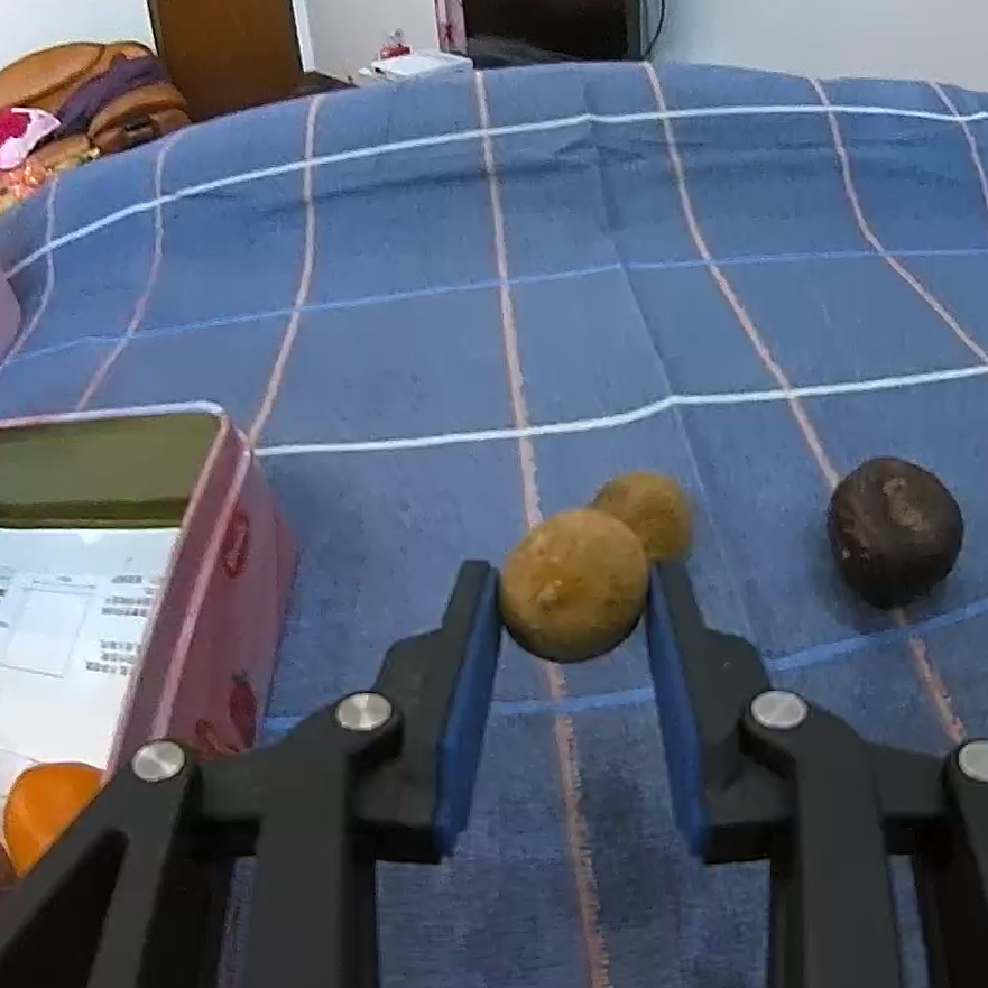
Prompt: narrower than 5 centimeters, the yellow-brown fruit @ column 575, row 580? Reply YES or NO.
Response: YES.

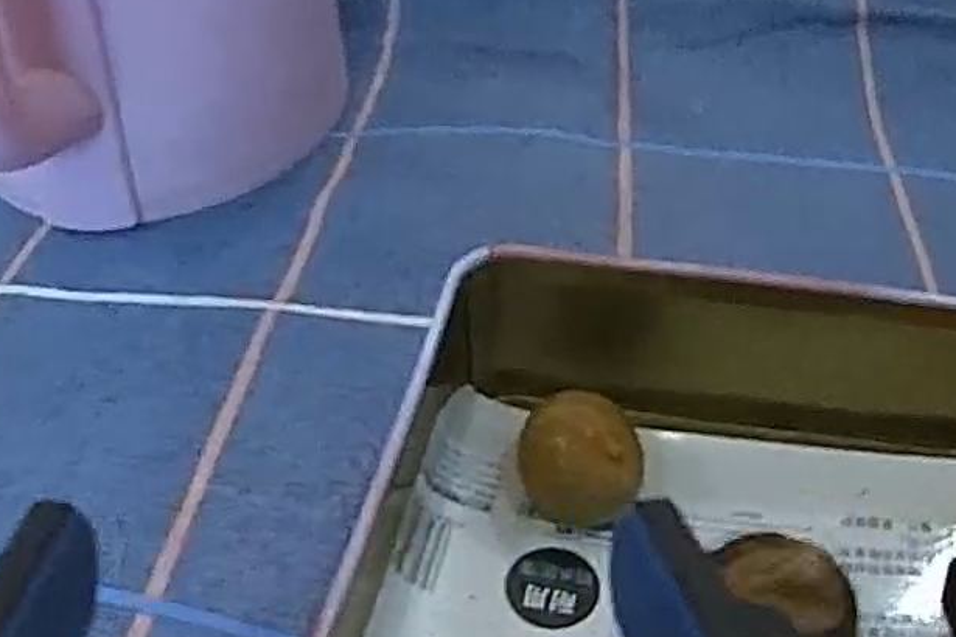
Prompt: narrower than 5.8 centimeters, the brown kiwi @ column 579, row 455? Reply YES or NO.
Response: YES.

